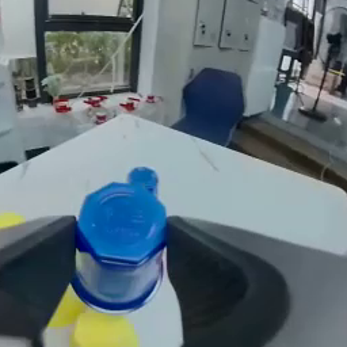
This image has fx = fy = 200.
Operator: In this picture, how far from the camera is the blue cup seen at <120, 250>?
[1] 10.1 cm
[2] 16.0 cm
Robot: 1
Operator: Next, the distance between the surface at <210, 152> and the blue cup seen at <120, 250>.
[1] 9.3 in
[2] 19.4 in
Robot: 2
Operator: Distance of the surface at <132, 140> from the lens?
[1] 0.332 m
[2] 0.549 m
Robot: 2
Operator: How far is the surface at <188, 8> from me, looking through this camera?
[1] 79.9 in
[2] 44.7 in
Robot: 2
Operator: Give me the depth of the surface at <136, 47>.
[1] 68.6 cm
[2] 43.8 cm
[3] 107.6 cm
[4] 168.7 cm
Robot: 4
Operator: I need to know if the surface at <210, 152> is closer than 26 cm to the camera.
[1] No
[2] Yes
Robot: 1
